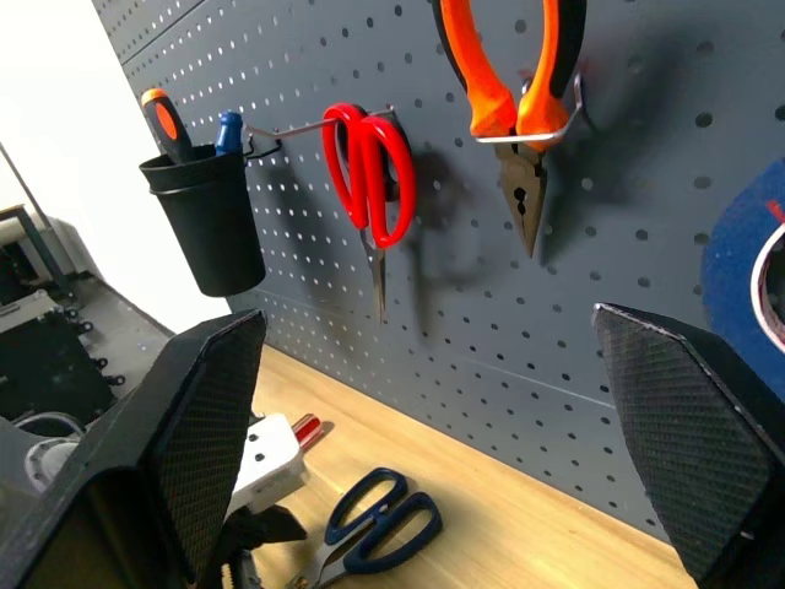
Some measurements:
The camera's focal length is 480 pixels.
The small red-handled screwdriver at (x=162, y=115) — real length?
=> approx. 5.9 cm
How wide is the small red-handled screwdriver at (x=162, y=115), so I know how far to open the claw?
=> approx. 2.3 cm
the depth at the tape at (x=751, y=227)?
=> approx. 18.3 cm
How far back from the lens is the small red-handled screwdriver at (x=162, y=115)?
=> approx. 36.2 cm
